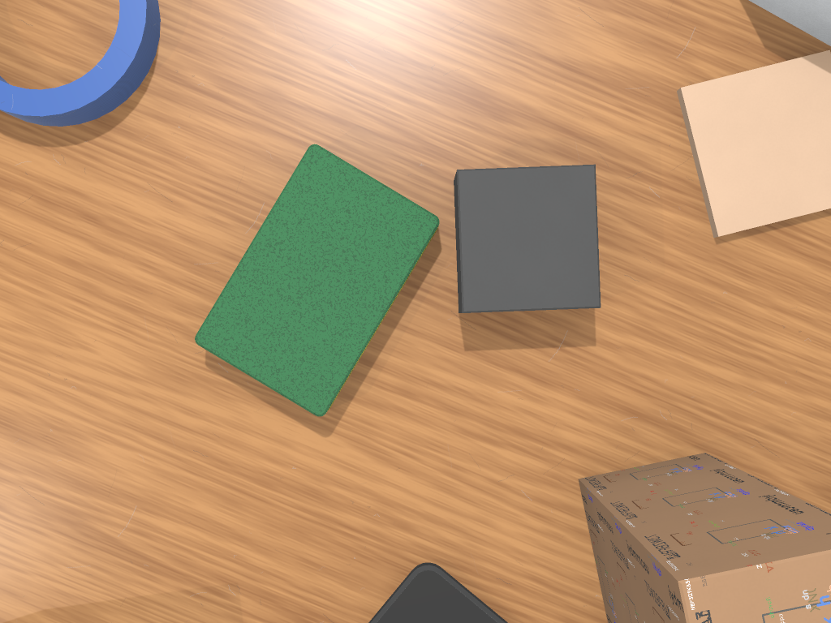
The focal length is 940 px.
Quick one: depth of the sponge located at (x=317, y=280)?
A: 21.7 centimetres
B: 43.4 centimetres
B
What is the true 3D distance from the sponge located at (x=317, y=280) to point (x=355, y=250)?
2.2 centimetres
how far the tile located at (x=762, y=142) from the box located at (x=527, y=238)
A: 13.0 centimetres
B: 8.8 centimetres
A
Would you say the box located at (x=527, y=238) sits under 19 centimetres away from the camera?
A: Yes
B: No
B
